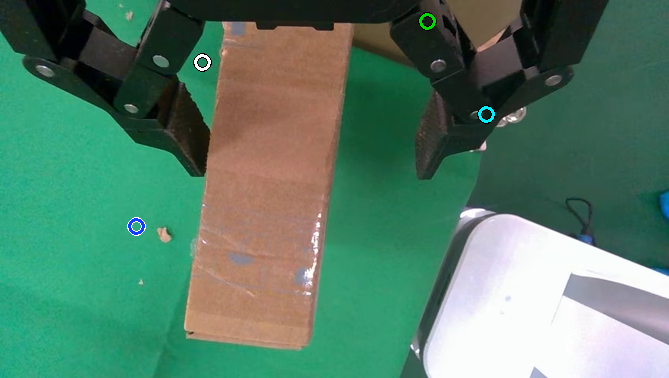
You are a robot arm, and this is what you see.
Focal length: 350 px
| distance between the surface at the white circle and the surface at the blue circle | 18 cm. |
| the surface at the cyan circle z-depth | 10 cm. |
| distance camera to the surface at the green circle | 7 cm. |
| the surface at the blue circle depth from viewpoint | 35 cm. |
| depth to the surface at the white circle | 35 cm. |
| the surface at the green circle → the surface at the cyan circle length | 4 cm. |
